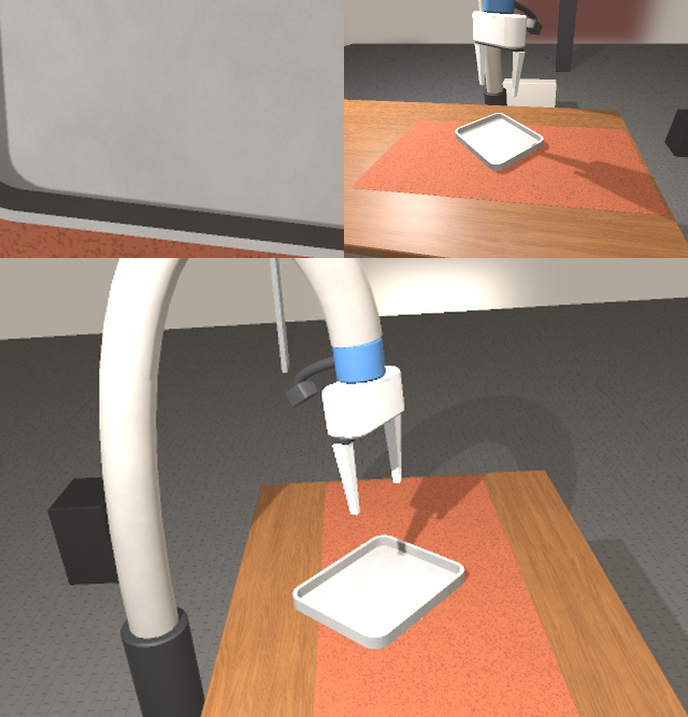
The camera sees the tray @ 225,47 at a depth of 28.4 centimetres.
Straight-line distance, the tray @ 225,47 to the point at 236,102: 2.5 centimetres.
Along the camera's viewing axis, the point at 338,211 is 31.7 centimetres out.
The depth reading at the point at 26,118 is 31.2 centimetres.
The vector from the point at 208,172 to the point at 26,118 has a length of 8.2 centimetres.
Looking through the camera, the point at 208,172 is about 31.5 centimetres away.
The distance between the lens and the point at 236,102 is 29.6 centimetres.
